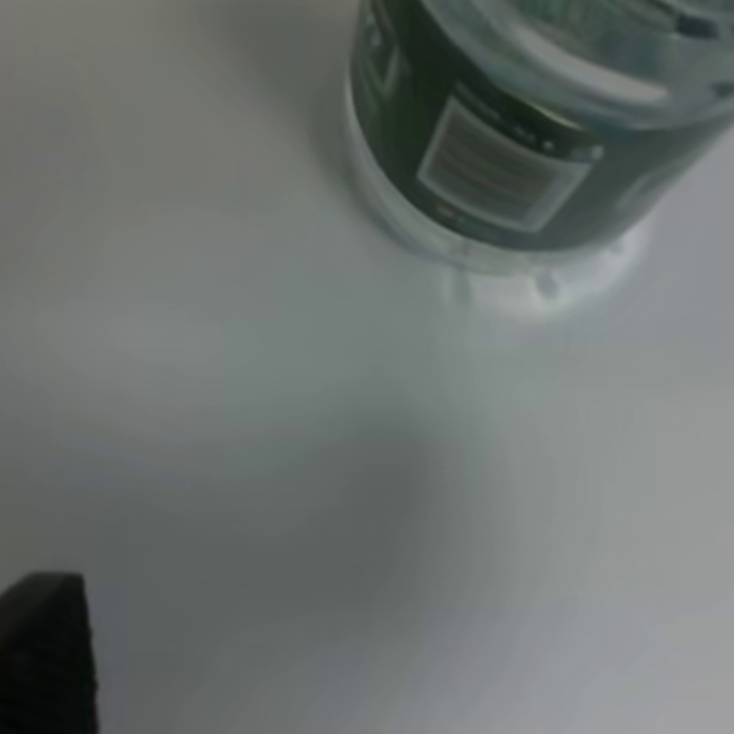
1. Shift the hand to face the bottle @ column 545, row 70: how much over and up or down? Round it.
You'd go 0 inches to the right and 2 inches up.
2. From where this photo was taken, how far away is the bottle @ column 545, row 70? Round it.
Approximately 5 inches.
